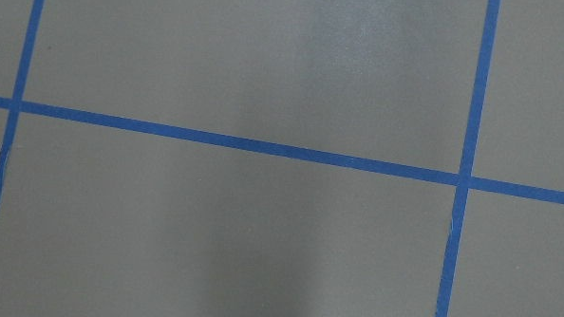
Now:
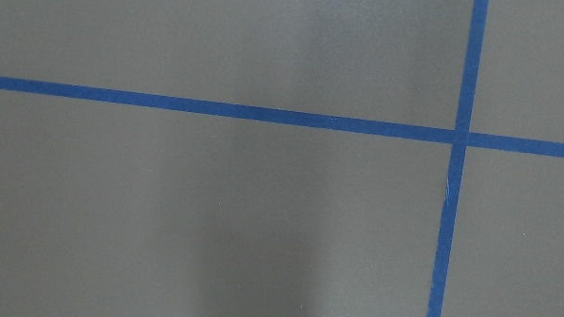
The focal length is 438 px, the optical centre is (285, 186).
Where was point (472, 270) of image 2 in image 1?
[471, 298]
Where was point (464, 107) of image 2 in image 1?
[467, 155]
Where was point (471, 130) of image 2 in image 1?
[473, 175]
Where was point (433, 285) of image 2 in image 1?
[436, 310]
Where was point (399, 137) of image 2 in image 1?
[410, 177]
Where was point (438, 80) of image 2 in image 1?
[445, 130]
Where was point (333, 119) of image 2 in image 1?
[353, 159]
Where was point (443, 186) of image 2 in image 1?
[448, 222]
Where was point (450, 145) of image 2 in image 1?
[454, 187]
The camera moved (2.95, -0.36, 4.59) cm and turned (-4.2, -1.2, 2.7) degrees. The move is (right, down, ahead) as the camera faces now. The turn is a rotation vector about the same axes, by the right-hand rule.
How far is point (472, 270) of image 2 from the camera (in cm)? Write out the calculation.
Match in image 1: (471, 298)
Lens distortion: small
Corrected for the turn = (471, 298) rotated by (4.2, 1.2, -2.7) degrees = (483, 256)
Parallax in y = 256 - 270 = -14 px
Pixels from centre = 256 - 186 = 70 px
Depth = (focal length * move down - pixels from centre * move ahead) / parallax = (438 * (-0.36) - 70 * 4.59) / (-14) = (-157.68 - 321.3) / (-14) = -478.98 / (-14) = 34.2 cm
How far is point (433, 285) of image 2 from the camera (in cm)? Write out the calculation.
Match in image 1: (436, 310)
Lens distortion: small
Corrected for the turn = (436, 310) rotated by (4.2, 1.2, -2.7) degrees = (449, 269)
Parallax in x = 449 - 433 = 16 px
Pixels from centre = 449 - 285 = 164 px
Depth = (focal length * move right - pixels from centre * move ahead) / parallax = (438 * 2.95 - 164 * 4.59) / 16 = (1292.1 - 752.76) / 16 = 539.34 / 16 = 33.7 cm
